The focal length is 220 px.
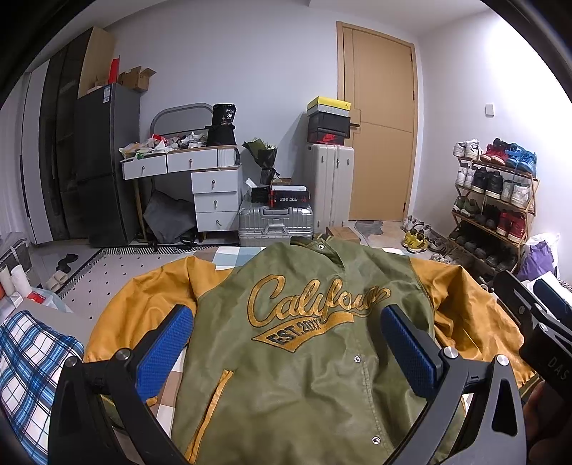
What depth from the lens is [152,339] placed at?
0.236 feet

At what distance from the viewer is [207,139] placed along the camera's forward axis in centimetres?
130.5

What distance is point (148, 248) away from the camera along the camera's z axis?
4.504ft

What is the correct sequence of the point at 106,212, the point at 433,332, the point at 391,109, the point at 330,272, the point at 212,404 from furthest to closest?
the point at 391,109, the point at 106,212, the point at 330,272, the point at 433,332, the point at 212,404

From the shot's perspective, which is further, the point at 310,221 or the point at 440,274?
the point at 310,221

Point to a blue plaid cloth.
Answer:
(25, 368)

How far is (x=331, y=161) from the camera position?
4.369ft

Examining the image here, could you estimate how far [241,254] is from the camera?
55.5 cm

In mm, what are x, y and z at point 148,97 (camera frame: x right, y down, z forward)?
(-1234, -1305, 1337)

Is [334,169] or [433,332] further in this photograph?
[334,169]

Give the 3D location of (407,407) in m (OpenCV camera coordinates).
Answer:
(0.142, 0.195, 0.180)

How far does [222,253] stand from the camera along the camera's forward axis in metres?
0.558

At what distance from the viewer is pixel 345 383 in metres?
0.225

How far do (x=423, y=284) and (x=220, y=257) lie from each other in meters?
0.464

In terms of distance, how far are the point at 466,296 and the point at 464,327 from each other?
0.189 ft

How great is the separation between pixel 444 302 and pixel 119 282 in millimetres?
1442

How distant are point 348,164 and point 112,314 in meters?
1.441

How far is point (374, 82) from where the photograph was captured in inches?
58.54
